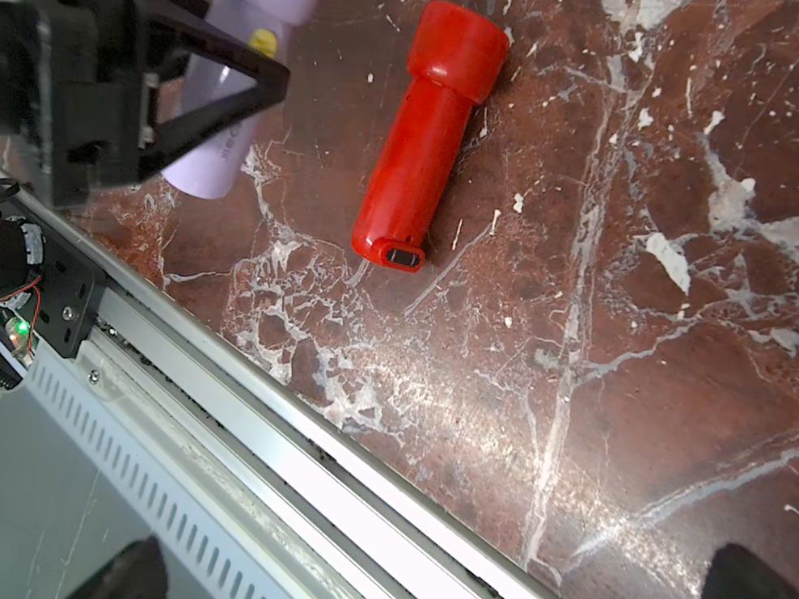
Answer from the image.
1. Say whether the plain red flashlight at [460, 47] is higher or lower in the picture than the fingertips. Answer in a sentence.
In the picture, the plain red flashlight at [460, 47] appears higher than the fingertips.
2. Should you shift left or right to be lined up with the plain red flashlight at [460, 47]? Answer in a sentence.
Relative to the gripper, the plain red flashlight at [460, 47] is on the right.
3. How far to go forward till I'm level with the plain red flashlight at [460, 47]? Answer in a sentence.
The plain red flashlight at [460, 47] lies ahead of the gripper tips, along the gripper axis, by 0.201 m.
